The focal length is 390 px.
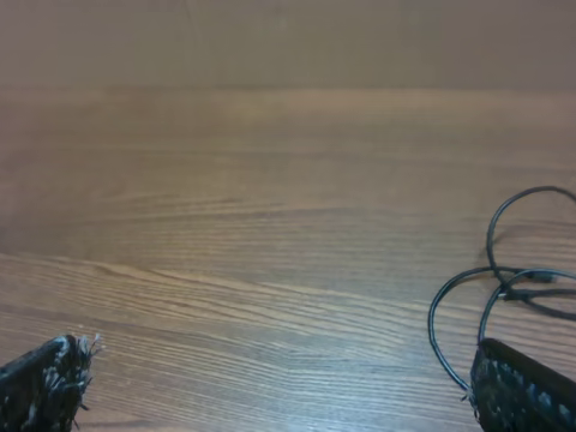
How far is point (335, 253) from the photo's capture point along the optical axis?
0.471 metres

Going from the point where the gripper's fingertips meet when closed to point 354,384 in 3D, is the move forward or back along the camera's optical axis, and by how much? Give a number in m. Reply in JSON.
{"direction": "forward", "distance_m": 0.286}

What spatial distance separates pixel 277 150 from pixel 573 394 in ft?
1.781

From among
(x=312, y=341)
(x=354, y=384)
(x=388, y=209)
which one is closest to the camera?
(x=354, y=384)

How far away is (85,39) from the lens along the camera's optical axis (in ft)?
2.242

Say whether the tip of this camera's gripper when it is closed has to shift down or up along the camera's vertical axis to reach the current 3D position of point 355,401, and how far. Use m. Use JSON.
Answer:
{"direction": "down", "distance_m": 0.143}

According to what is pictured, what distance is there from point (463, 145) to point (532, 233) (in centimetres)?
15.7

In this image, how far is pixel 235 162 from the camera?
58.5cm

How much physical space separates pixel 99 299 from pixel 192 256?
124 mm

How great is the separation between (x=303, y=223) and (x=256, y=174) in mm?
114

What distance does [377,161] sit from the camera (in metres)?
0.551

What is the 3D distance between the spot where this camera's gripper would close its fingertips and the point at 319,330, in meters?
0.336

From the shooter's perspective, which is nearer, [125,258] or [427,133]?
[125,258]

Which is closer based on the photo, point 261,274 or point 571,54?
point 261,274

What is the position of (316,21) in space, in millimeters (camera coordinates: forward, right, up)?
(581, 42, 293)

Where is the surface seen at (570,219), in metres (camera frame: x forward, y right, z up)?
(0.459, 0.334, -0.004)

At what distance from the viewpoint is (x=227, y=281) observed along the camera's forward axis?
46.6 centimetres

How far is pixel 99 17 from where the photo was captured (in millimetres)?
644

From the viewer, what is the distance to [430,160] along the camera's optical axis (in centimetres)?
54.0

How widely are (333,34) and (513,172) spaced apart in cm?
32.7

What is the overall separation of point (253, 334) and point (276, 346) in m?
0.029

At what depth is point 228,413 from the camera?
0.380m

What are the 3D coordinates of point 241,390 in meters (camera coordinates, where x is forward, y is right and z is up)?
(0.390, -0.046, -0.175)

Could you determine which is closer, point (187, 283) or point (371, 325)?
point (371, 325)

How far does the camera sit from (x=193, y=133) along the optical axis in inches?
25.14

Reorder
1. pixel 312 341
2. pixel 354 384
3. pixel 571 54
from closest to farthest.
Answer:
pixel 354 384
pixel 312 341
pixel 571 54

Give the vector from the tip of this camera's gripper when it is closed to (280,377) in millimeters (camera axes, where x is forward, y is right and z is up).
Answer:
(299, -7, -129)
